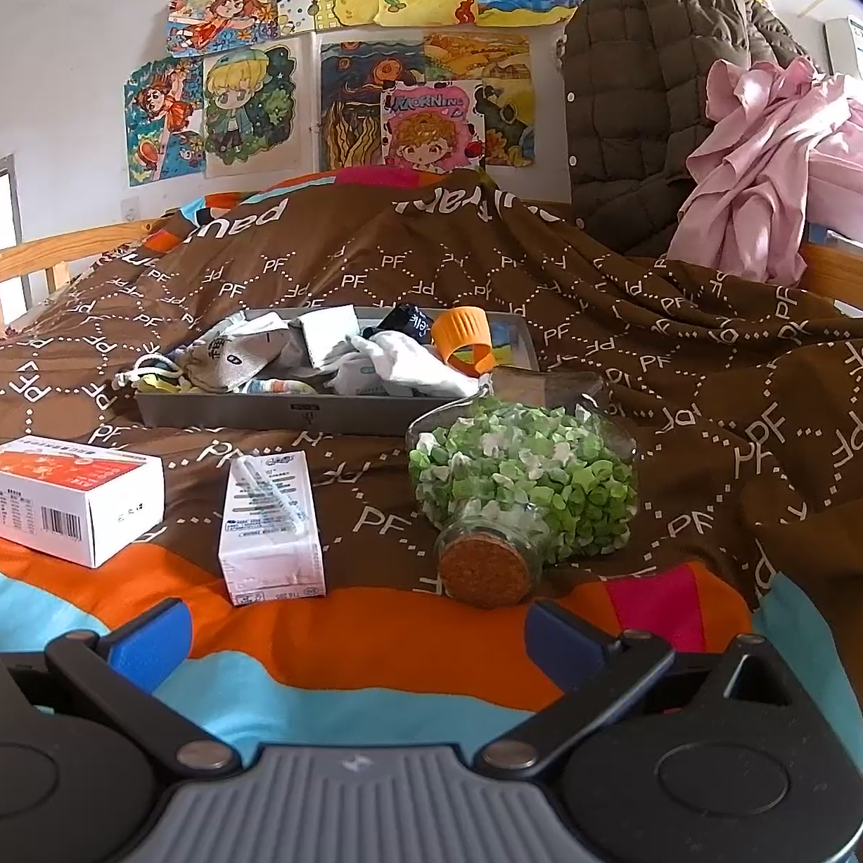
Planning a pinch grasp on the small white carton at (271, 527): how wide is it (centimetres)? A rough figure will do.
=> Around 5 cm across.
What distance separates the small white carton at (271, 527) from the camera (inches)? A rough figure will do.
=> About 11 in.
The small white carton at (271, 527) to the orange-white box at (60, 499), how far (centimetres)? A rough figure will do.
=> Just about 12 cm.
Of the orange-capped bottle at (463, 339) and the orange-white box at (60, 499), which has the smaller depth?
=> The orange-white box sits closer.
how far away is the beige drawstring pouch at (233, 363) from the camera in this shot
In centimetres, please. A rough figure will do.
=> It's roughly 42 cm from the lens.
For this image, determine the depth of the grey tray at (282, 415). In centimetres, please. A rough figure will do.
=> 41 cm.
